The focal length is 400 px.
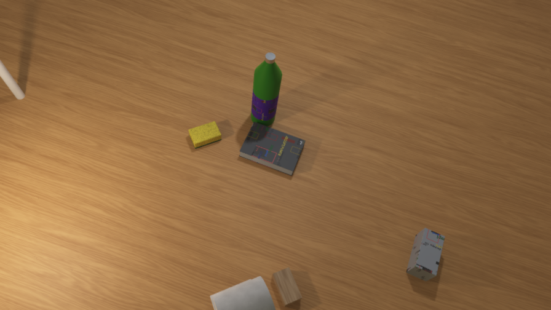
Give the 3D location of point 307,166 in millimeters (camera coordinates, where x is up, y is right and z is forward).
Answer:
(-39, 108, 1375)

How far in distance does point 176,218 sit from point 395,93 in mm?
953

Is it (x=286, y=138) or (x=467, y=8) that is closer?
(x=286, y=138)

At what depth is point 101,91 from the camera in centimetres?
144.4

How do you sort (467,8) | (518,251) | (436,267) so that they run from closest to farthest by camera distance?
(436,267), (518,251), (467,8)

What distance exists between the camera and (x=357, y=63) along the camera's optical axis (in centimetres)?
163.8

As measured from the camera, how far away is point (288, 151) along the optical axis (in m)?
1.357

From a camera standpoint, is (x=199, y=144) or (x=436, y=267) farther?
(x=199, y=144)

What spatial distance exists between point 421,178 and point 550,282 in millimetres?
492

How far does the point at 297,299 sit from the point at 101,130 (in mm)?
851

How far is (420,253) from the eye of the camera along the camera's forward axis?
46.53 inches

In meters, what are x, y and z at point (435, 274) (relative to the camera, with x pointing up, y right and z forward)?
(-0.342, 0.459, 1.156)

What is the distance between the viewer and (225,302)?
75.3 centimetres

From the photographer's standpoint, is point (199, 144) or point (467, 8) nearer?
point (199, 144)

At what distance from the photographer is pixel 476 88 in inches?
64.24

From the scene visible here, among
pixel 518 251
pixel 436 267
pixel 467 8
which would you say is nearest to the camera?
pixel 436 267

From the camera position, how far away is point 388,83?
5.242 feet

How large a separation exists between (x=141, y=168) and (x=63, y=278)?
1.274 ft

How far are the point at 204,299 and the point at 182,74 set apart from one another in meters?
0.825

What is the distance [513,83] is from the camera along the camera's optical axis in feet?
5.472

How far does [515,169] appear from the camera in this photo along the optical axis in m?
1.454

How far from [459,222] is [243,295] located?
34.43 inches

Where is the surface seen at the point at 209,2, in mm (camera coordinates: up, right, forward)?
(657, -284, 1729)
